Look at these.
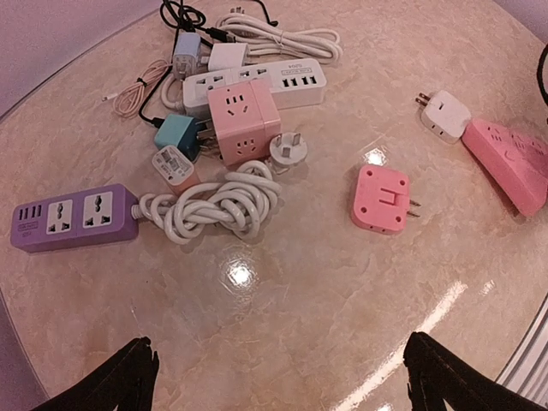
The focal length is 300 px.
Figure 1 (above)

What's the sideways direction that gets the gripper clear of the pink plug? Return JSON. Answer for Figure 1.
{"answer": "left"}

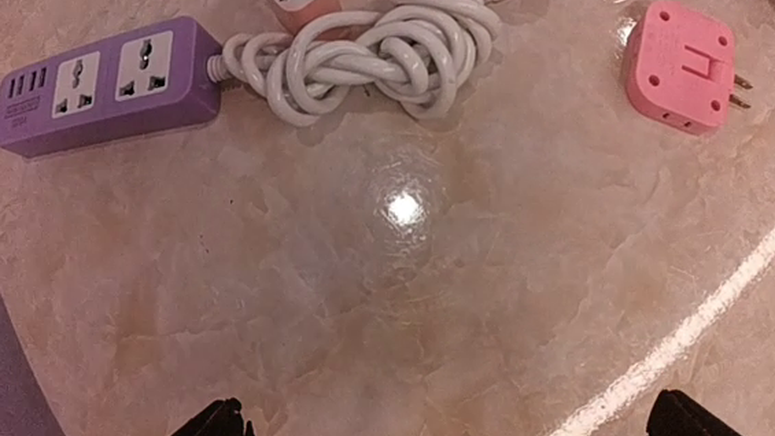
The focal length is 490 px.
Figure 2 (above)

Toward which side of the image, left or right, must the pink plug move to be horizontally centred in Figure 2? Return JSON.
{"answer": "left"}

